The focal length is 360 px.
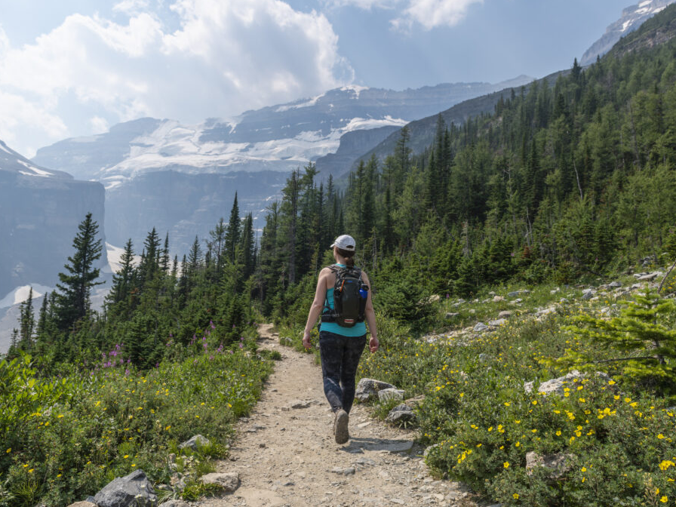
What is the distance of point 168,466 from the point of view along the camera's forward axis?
398 centimetres

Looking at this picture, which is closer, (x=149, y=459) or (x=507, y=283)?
(x=149, y=459)

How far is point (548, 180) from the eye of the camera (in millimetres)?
57459

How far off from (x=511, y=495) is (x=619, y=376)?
7.46 feet

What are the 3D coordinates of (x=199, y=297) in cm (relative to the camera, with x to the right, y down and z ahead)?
(-1775, 566, 4604)

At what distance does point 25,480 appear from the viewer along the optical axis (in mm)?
3451

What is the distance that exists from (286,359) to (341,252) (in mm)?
9508

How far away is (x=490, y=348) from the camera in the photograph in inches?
304

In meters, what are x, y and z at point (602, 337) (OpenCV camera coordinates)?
(3.13, 1.00, 4.32)

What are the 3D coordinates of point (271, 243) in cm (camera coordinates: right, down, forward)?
(-988, -150, 5371)

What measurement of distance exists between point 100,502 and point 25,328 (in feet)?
231

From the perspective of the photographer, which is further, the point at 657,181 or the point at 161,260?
the point at 161,260

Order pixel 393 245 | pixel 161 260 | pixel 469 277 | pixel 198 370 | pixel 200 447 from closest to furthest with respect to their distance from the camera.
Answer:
pixel 200 447, pixel 198 370, pixel 469 277, pixel 393 245, pixel 161 260

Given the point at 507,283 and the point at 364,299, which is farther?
the point at 507,283

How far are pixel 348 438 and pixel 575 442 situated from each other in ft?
8.91

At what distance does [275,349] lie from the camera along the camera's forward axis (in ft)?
47.8

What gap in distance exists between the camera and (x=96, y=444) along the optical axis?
4087mm

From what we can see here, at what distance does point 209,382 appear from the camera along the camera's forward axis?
754cm

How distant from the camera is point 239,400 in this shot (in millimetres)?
6492

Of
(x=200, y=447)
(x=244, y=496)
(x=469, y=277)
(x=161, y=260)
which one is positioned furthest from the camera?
(x=161, y=260)

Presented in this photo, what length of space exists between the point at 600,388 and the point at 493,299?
1368cm

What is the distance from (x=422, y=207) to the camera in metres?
59.0

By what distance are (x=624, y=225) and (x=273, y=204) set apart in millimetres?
34948
